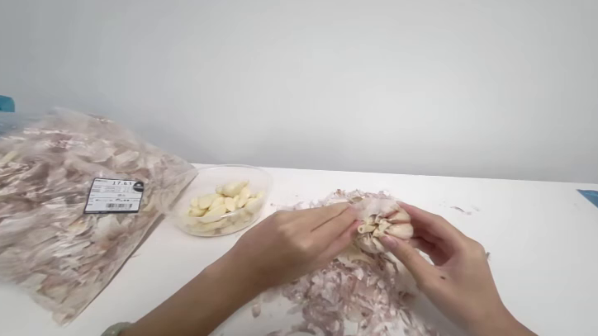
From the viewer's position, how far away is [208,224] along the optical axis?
1.139 ft

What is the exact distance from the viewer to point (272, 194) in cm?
45.1

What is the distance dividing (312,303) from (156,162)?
0.283m

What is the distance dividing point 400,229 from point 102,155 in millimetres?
331

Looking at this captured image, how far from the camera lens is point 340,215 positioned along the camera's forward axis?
0.241 metres

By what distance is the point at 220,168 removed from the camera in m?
0.523

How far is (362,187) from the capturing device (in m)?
0.462

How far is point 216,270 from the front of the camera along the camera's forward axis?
23.3cm

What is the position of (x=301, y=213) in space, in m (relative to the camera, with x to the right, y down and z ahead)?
(0.004, 0.048, 0.228)

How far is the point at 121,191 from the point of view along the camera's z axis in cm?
32.4

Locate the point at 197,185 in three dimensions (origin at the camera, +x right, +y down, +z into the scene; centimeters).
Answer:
(-16.1, 3.3, 47.3)

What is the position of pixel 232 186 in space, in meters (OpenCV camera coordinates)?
(-0.084, 0.030, 0.374)

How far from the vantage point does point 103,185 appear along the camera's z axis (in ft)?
1.028

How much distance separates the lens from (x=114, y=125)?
38.6 cm

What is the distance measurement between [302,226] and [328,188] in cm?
25.3

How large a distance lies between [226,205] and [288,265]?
0.169 metres
